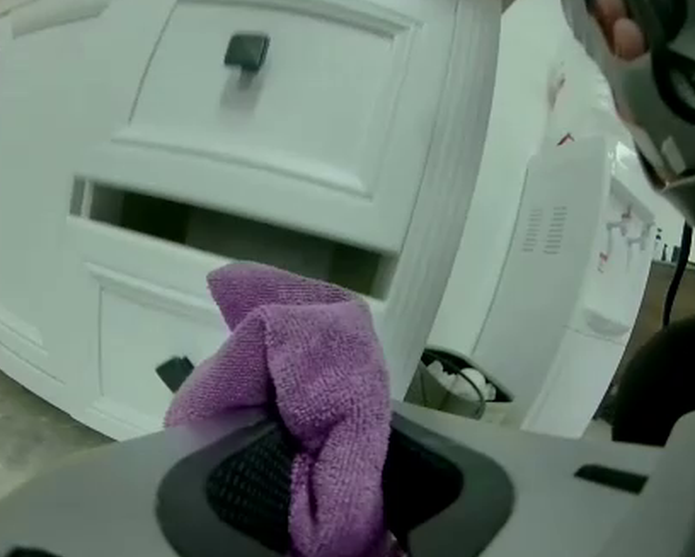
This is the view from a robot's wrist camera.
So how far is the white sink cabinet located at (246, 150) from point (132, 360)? 8.2 inches.
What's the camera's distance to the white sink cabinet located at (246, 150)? 6.5 inches.
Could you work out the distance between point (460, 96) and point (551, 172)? 25.2 inches.
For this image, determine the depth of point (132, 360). 7.2 inches.
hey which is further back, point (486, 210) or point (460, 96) Point (486, 210).
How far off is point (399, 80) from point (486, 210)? 25.8 inches.
